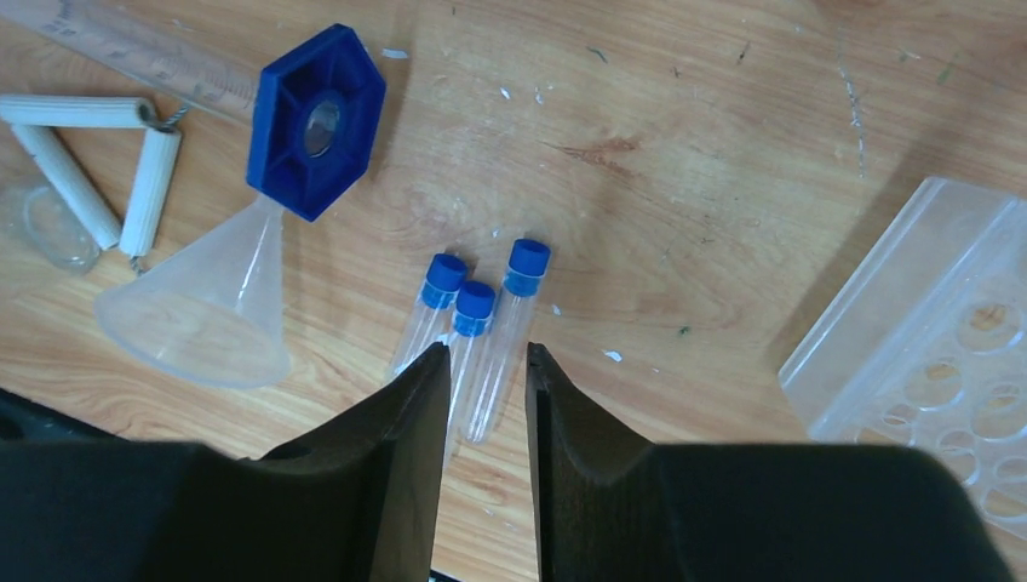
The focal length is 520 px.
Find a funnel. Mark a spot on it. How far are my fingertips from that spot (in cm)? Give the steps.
Where the fingertips would meet: at (487, 356), depth ≈ 14.9 cm
Funnel: at (194, 315), depth ≈ 21.7 cm
Forward = object depth - fingertip depth = 21.7 - 14.9 = 6.8 cm
Right of the fingertips ≈ -12.6 cm
Down from the fingertips ≈ -0.8 cm
Straight-line distance = √(forward² + right² + down²) = √(6.8² + (-12.6)² + (-0.8)²) = 14.3 cm
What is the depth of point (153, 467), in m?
0.033
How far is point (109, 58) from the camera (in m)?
0.188
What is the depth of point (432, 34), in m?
0.162
